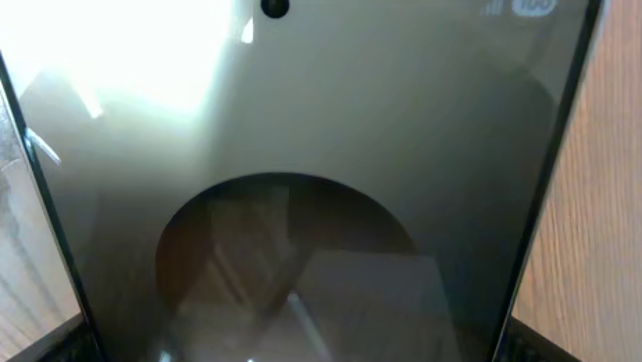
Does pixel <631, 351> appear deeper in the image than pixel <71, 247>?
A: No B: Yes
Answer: B
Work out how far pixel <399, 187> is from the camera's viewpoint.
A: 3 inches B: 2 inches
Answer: A
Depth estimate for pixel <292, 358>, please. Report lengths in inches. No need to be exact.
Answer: 4 inches
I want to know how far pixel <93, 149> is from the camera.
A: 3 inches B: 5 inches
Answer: A
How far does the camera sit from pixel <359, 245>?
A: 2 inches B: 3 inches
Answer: B
